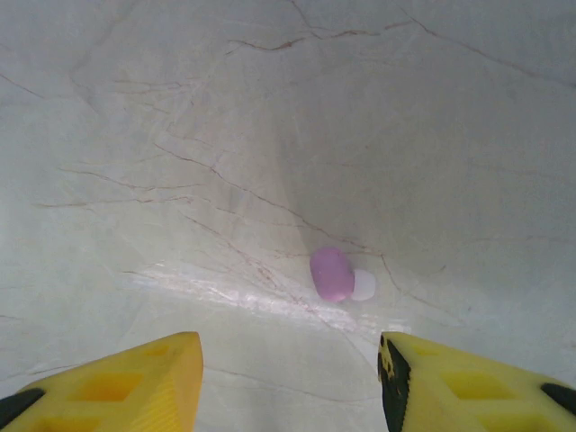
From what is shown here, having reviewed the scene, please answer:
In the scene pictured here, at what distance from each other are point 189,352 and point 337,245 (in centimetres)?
7.8

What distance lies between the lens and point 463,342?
0.462 ft

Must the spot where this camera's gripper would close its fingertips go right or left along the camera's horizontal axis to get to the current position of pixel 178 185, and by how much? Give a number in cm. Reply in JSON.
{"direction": "left", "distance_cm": 4.7}

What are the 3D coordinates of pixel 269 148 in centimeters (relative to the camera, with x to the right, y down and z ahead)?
(-0.6, -2.7, 14.2)

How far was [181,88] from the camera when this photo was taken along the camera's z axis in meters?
0.144

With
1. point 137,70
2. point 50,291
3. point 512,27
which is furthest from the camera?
point 50,291

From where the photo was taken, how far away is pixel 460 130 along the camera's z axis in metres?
0.128

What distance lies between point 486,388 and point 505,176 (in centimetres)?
8.6

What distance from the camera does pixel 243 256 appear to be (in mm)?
152

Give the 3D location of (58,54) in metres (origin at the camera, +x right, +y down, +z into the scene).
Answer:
(-0.098, -0.071, 0.152)

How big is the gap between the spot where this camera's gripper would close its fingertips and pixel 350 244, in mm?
61

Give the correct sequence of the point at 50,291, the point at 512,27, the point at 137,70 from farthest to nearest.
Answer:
the point at 50,291 → the point at 137,70 → the point at 512,27

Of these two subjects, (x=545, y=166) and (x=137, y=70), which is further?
(x=137, y=70)

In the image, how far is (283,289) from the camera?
0.496ft

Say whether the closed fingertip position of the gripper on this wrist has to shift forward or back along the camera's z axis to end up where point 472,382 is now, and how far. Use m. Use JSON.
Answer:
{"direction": "back", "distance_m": 0.023}

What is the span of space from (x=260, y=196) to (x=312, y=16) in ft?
0.232

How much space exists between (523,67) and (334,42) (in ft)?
0.216

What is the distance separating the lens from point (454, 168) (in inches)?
5.13

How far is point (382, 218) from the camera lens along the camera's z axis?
0.454 ft

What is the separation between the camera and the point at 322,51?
132mm

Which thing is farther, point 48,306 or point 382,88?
point 48,306

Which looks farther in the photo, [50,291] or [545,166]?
[50,291]

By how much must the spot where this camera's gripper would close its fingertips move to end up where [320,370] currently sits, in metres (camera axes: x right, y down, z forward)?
(0.015, 0.032, 0.062)

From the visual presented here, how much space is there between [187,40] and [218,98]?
2.6cm

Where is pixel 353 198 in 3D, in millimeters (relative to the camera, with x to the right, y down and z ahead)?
(27, -7, 139)

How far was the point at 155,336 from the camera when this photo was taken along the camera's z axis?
0.550ft

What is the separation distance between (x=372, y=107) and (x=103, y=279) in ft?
0.468
